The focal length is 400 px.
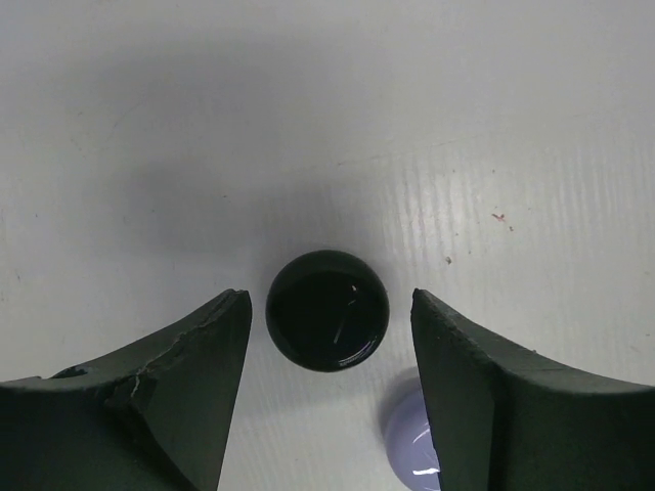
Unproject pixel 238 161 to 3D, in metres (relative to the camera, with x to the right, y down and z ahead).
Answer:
(-0.035, -0.035, 0.158)

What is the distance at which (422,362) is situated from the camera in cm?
13.0

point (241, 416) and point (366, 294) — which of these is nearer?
point (366, 294)

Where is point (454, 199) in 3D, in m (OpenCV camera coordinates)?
(0.052, -0.020, 0.165)

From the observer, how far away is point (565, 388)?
0.060 meters

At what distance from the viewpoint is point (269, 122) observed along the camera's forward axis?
0.156m

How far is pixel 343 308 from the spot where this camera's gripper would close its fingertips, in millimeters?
7

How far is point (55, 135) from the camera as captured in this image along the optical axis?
0.153 m

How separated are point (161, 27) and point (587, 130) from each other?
17.2 cm

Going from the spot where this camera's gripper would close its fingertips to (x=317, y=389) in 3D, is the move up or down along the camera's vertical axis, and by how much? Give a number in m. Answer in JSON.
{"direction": "down", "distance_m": 0.044}

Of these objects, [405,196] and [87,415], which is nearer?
[87,415]

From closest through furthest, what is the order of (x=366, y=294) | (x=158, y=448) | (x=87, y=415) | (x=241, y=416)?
(x=87, y=415), (x=158, y=448), (x=366, y=294), (x=241, y=416)

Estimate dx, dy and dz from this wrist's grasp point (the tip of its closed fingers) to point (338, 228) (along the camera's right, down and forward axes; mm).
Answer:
(4, -27, 16)

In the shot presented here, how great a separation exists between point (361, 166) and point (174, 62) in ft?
0.267

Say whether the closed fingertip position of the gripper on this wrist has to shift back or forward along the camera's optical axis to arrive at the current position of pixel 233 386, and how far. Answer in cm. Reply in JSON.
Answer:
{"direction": "back", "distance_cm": 1.9}

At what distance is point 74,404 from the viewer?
5.1 centimetres

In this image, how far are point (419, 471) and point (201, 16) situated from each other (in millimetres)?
199

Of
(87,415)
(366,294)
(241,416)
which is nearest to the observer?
(87,415)

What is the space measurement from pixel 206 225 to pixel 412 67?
103mm

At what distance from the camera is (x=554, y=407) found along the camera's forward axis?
0.053 metres

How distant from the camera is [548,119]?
16.1 cm

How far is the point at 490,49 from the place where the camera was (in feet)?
0.508

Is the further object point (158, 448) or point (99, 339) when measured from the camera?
point (99, 339)

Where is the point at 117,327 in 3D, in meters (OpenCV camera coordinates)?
(-0.089, 0.033, 0.168)

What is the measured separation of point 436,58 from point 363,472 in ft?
0.599

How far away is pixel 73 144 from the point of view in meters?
0.154

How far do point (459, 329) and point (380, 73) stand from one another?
10.4cm
